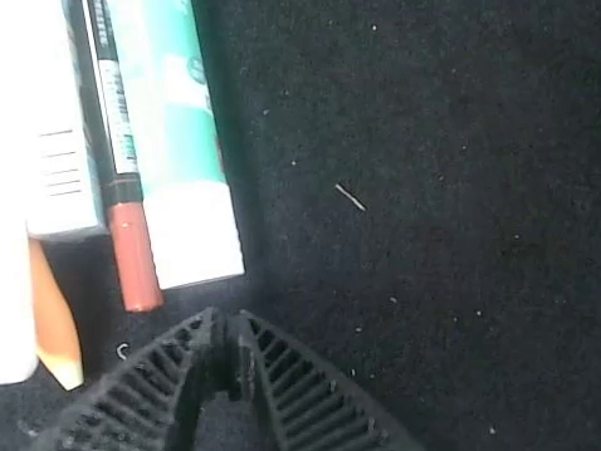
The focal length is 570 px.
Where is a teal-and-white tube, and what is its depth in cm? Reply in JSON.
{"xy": [187, 195], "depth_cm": 12.6}
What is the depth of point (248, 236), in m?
0.142
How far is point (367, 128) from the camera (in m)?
0.142
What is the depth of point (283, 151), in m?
0.143
